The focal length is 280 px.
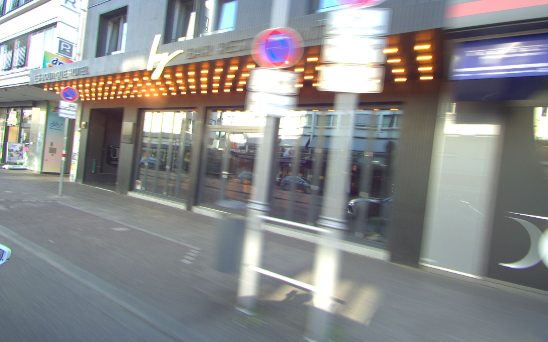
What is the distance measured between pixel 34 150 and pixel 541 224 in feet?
61.1

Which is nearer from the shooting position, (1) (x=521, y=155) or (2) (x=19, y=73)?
(1) (x=521, y=155)

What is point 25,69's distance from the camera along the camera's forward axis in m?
15.0

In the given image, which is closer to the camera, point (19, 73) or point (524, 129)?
point (524, 129)

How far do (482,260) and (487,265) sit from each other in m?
0.09

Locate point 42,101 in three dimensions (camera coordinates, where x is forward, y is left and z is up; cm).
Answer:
(1348, 1112, 358)

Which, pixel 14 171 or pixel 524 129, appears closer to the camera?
pixel 524 129

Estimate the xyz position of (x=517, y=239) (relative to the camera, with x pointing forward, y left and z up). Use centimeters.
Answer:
(450, -387, -94)

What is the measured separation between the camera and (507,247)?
4.57 m

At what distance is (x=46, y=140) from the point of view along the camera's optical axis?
43.3 ft

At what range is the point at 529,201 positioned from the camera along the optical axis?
4432mm

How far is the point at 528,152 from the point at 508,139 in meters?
0.32

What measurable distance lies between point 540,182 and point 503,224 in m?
0.80

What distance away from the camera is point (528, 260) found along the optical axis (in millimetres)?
4415

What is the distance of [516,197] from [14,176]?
1723cm

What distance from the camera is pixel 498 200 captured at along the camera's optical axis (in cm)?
465

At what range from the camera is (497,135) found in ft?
15.3

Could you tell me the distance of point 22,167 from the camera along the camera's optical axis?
1425 cm

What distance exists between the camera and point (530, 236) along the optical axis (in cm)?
440

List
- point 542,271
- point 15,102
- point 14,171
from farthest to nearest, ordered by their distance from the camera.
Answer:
point 15,102 → point 14,171 → point 542,271

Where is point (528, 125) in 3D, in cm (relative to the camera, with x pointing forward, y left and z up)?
(450, -404, 81)

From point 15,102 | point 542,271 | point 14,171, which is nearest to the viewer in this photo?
point 542,271

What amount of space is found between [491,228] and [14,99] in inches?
769
